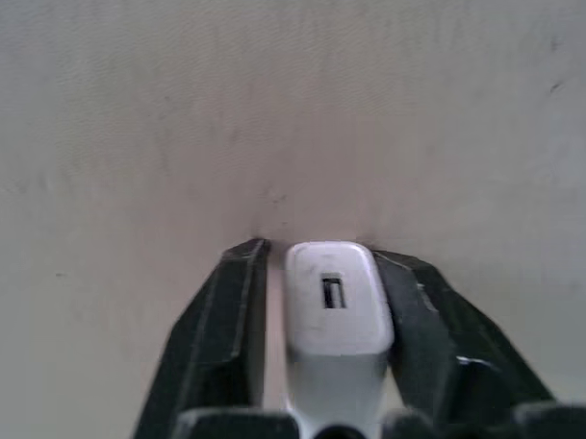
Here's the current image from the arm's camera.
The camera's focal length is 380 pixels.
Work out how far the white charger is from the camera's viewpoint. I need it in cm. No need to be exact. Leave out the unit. 9
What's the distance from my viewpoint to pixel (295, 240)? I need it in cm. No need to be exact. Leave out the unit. 10
